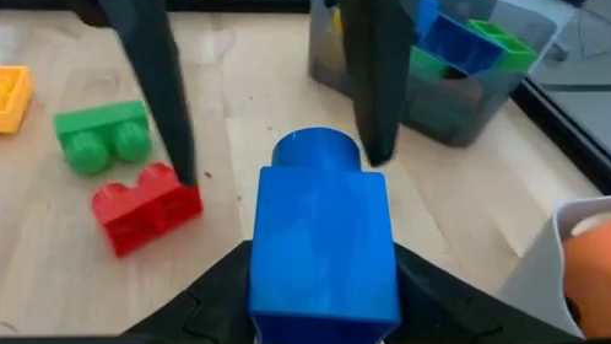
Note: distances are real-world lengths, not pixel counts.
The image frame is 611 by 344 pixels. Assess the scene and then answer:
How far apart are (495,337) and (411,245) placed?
22.6 centimetres

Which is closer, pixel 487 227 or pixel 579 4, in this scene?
pixel 487 227

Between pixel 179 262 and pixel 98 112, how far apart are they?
12.9cm

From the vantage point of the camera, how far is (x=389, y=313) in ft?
0.259

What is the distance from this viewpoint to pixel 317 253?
3.36 inches

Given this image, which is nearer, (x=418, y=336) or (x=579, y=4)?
(x=418, y=336)

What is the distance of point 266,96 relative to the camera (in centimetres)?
37.7

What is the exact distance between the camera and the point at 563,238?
0.704 feet

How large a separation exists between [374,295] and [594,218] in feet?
0.675

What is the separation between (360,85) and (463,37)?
0.264m

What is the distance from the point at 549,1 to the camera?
174.1 centimetres

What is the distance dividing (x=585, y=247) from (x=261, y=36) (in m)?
0.371

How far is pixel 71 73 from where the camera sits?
35.8cm

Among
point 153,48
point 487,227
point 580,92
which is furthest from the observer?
point 580,92

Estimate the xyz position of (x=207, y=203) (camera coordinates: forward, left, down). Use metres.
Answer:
(0.275, 0.069, 0.022)

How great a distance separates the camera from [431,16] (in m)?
0.355

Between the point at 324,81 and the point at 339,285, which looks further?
the point at 324,81

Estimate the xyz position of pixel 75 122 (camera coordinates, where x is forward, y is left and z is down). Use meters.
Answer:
(0.268, 0.162, -0.035)

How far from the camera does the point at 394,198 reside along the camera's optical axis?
0.308 meters

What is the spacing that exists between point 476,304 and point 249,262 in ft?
0.149

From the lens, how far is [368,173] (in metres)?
0.101

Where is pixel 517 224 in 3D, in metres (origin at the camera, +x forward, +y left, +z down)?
(0.308, -0.158, 0.039)

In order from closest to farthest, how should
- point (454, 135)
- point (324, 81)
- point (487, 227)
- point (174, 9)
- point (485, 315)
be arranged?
point (485, 315) → point (487, 227) → point (454, 135) → point (324, 81) → point (174, 9)
